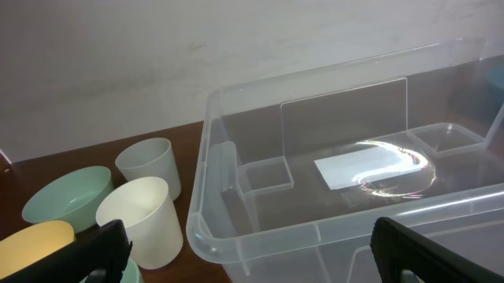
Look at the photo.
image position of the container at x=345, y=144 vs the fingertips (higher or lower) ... higher
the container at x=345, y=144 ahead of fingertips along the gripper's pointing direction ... 29.5 cm
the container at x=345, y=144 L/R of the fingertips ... right
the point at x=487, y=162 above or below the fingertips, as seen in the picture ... above
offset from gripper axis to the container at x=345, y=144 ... right 14.7 cm, down 11.0 cm
